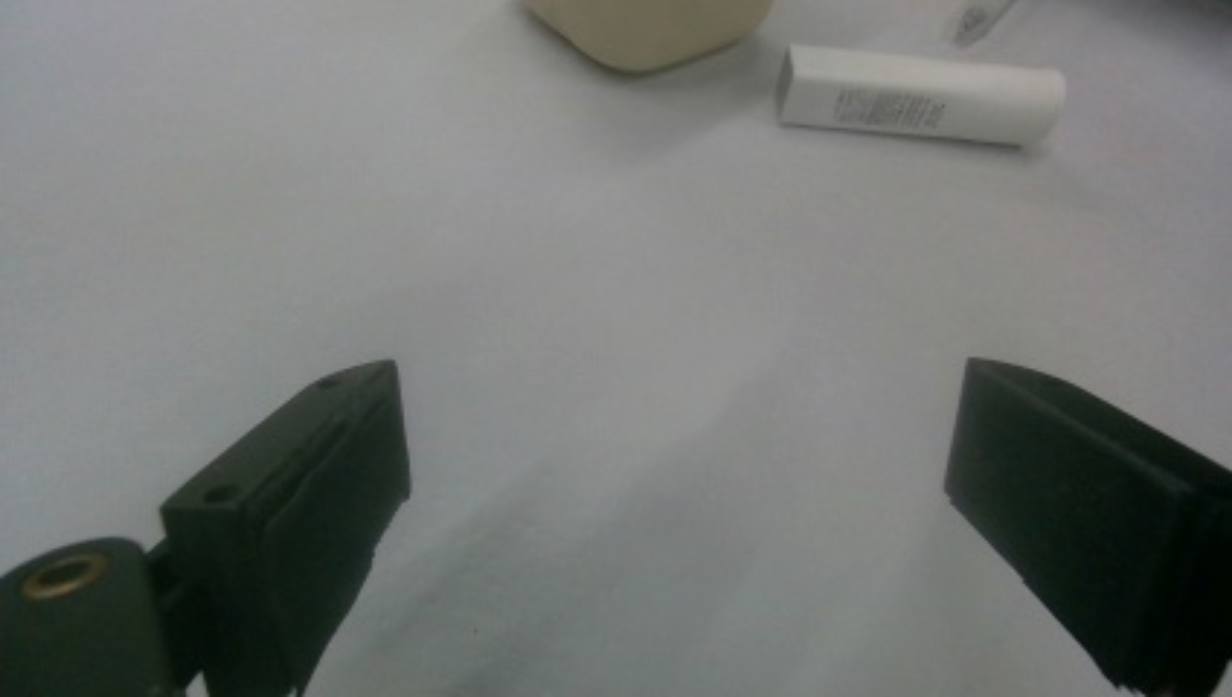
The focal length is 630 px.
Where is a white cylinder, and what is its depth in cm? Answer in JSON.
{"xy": [852, 91], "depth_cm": 20.2}
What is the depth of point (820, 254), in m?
0.18
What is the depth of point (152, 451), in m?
0.13
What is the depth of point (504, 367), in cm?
15.1
